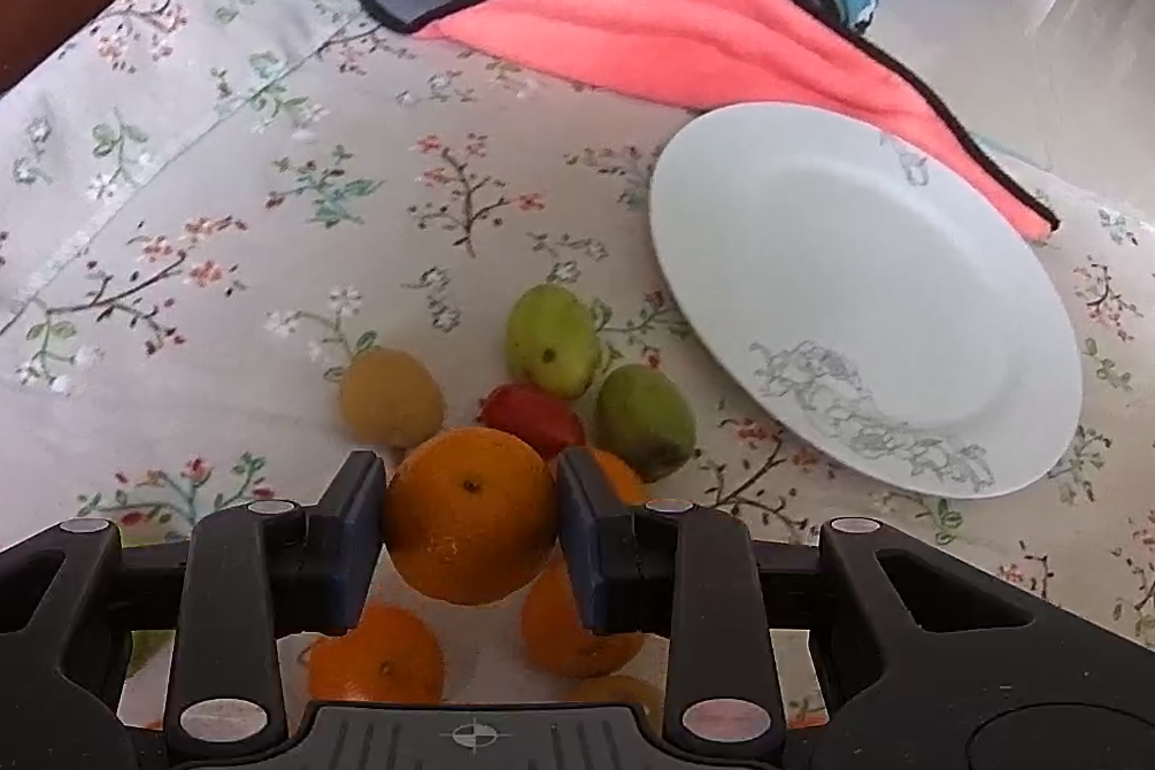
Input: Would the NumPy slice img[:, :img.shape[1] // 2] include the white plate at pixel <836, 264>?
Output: no
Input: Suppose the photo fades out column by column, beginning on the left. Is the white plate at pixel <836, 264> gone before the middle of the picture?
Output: no
